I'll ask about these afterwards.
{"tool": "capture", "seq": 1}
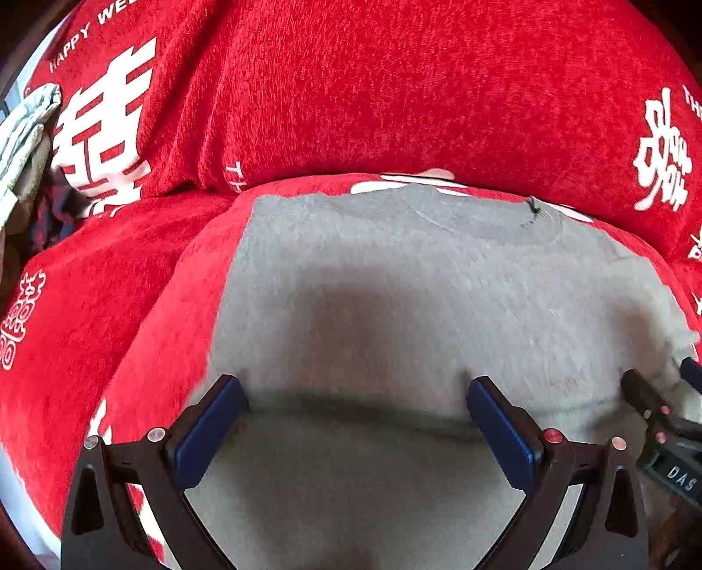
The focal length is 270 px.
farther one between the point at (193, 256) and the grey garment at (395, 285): the point at (193, 256)
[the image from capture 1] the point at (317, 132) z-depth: 9.3 inches
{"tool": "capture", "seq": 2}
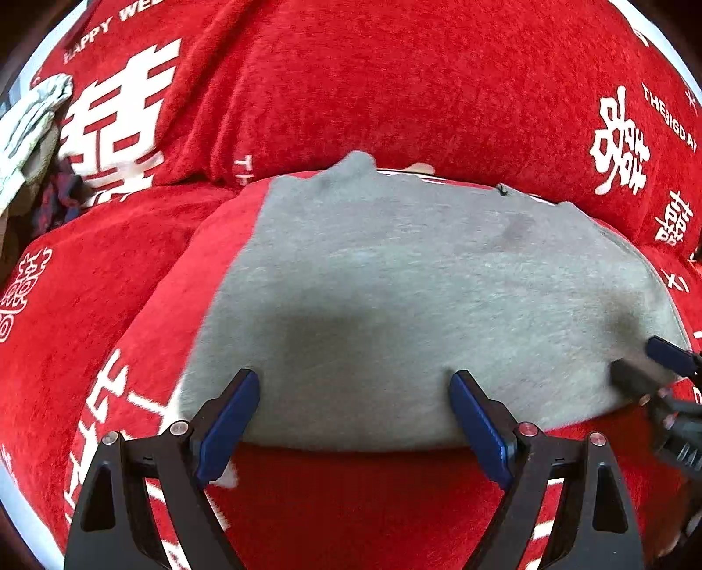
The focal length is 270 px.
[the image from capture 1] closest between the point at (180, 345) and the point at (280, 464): the point at (280, 464)
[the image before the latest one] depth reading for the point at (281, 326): 5.6 inches
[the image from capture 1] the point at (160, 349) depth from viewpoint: 6.1 inches
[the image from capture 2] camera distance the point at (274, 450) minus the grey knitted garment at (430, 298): -1.4 inches
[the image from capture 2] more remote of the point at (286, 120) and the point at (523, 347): the point at (286, 120)
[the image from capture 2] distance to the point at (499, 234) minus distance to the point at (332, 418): 3.2 inches
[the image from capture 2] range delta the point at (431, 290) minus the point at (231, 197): -8.6 inches
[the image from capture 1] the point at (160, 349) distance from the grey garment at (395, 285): 6.6 inches
